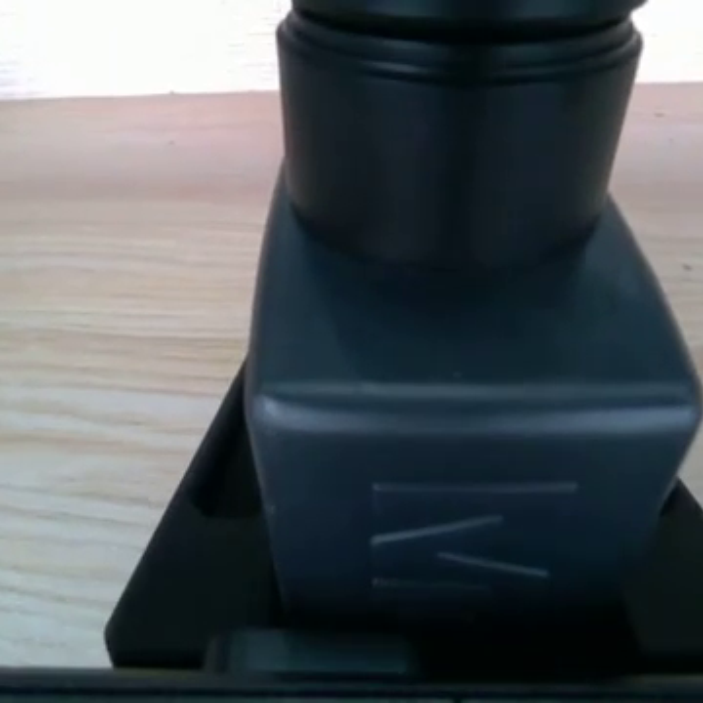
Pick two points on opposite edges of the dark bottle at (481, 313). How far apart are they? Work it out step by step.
True size ≈ 4.0 cm
Endpoints: (254, 313), (670, 313)
Size in the image = 670 - 254 = 416 px
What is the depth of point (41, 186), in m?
0.298
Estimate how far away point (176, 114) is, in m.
0.346
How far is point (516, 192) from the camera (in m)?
0.059
